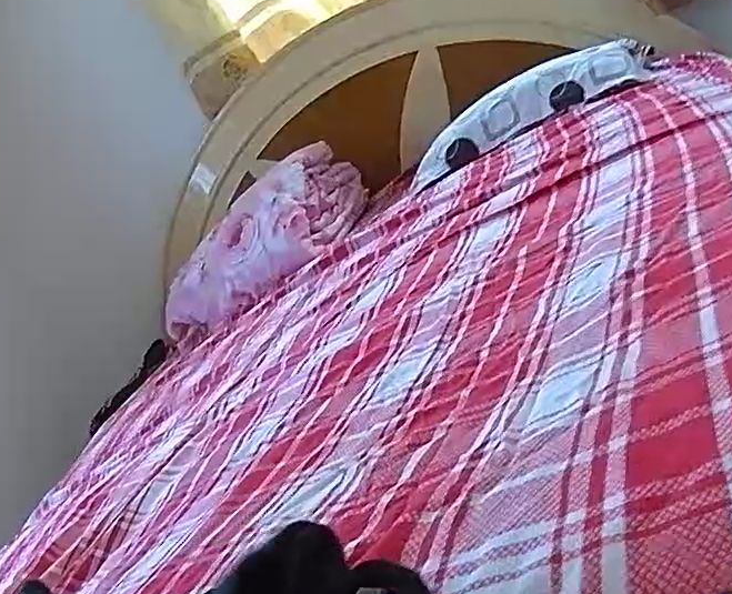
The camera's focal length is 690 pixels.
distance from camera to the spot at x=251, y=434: 25.2 inches
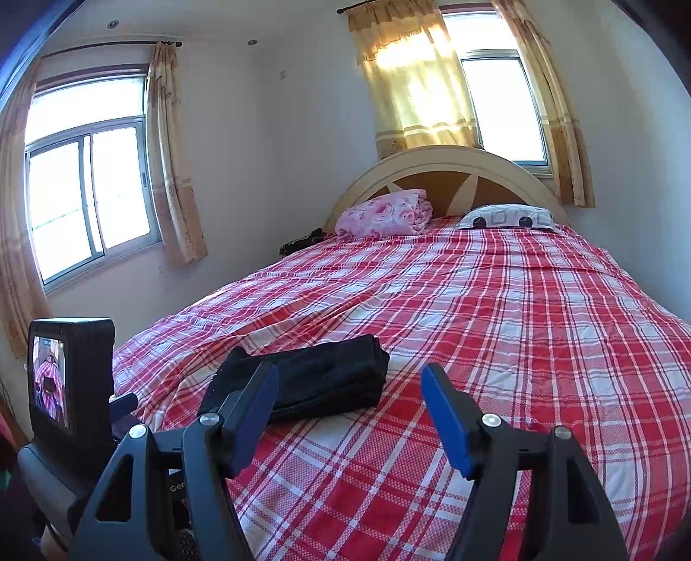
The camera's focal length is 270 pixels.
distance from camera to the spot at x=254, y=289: 37.0 inches
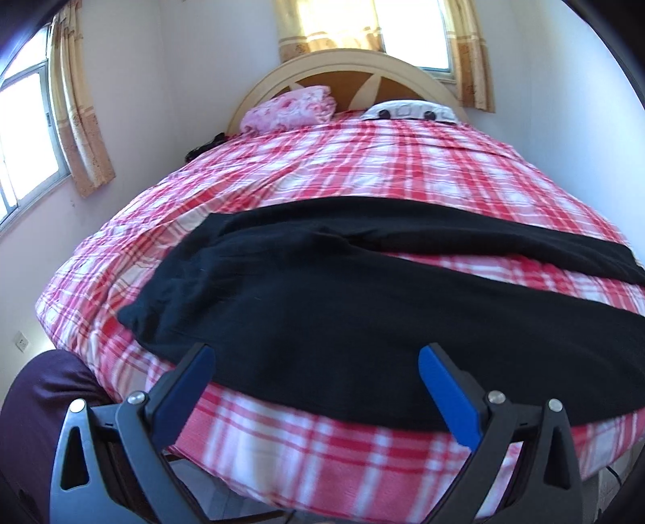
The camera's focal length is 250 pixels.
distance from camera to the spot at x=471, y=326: 6.2 inches
